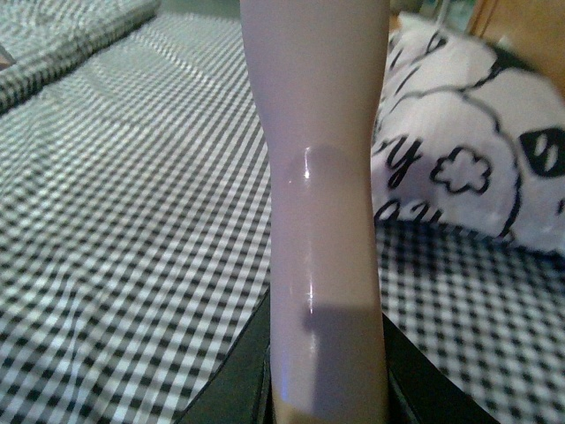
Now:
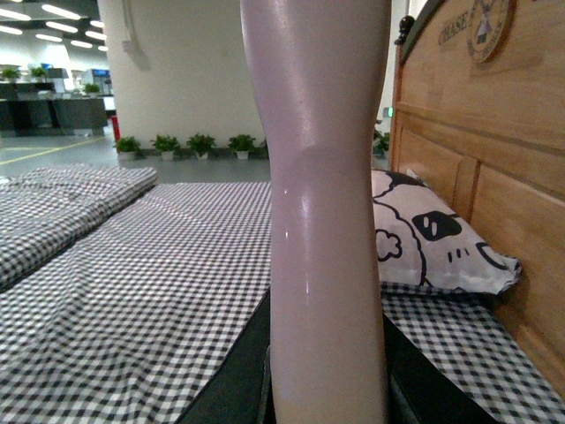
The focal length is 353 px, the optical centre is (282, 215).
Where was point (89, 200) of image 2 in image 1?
[63, 28]
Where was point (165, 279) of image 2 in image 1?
[149, 162]
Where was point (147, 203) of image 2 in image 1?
[143, 41]
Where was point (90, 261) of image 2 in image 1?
[57, 120]
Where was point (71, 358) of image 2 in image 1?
[7, 272]
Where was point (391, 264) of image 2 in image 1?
[466, 200]
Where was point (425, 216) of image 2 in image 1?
[543, 135]
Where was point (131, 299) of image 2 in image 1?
[101, 188]
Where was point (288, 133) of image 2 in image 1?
moved
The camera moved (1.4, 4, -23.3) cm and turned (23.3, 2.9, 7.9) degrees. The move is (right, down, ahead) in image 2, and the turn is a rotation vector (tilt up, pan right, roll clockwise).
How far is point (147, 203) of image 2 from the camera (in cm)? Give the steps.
Match in image 1: (143, 41)
Lens distortion: small
Corrected for the turn = (143, 41) rotated by (-23.3, -2.9, -7.9) degrees = (124, 214)
Disparity in x = 124 − 147 = -23 px
Pixels from centre = 124 − 282 = -158 px
Depth = (focal length × move right − pixels from centre × move ahead) ÷ disparity = (353 × 1.4 − (-158) × (-23.3)) ÷ (-23) = (494.2 − 3681.4) ÷ (-23) = -3187.2 ÷ (-23) = 138.6 cm
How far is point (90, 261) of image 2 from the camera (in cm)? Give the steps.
Match in image 1: (57, 120)
Lens distortion: small
Corrected for the turn = (57, 120) rotated by (-23.3, -2.9, -7.9) degrees = (32, 299)
Disparity in x = 32 − 90 = -58 px
Pixels from centre = 32 − 282 = -250 px
Depth = (focal length × move right − pixels from centre × move ahead) ÷ disparity = (353 × 1.4 − (-250) × (-23.3)) ÷ (-58) = (494.2 − 5825) ÷ (-58) = -5330.8 ÷ (-58) = 91.9 cm
